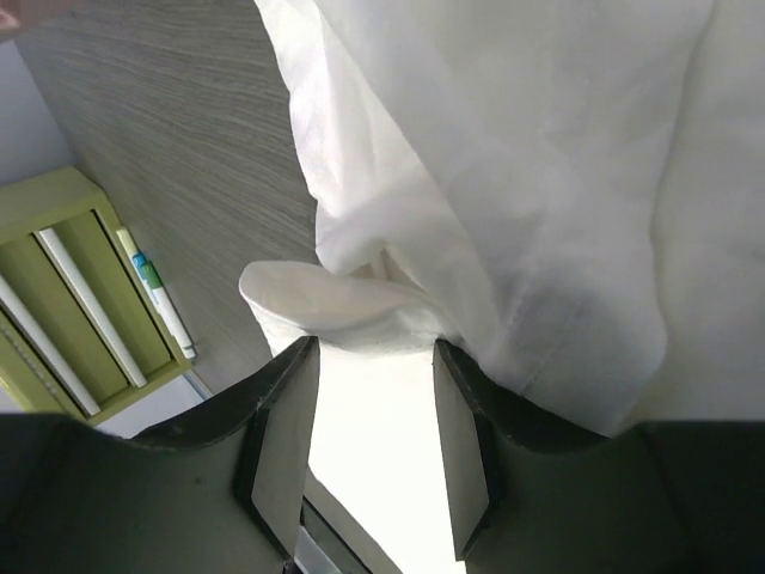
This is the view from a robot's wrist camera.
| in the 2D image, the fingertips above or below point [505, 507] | above |
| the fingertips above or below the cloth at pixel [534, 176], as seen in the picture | below |
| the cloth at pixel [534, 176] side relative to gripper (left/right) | right |
